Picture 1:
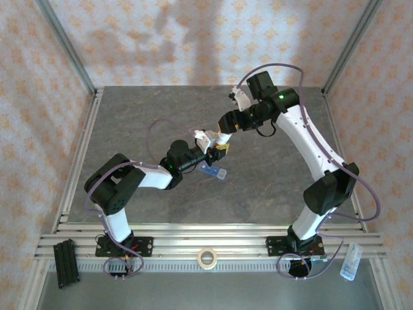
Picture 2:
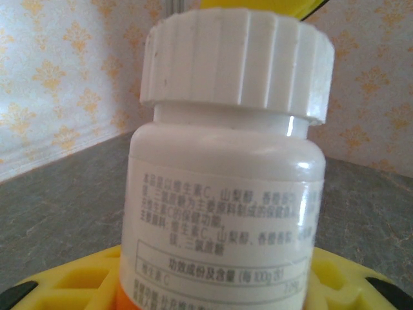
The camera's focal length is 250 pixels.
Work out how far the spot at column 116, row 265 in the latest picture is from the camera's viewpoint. Around 7.0 centimeters.
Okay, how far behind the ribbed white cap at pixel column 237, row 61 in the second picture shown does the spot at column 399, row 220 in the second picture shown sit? My estimate is 32.1 centimeters.
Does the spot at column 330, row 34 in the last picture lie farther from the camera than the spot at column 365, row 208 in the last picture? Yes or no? yes
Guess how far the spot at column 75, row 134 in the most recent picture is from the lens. It's roughly 53.4 centimeters from the lens.
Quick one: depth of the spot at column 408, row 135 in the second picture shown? Maybe 50.6 centimeters.
